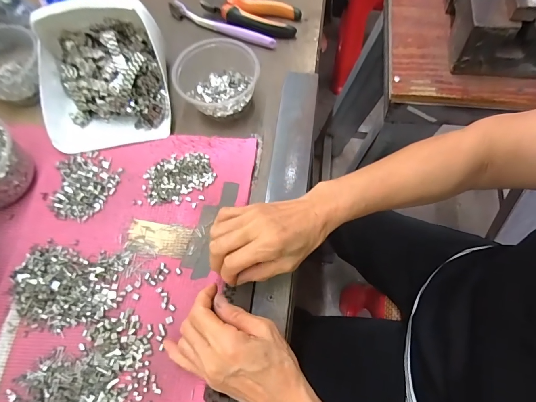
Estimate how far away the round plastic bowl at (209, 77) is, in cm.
41.3
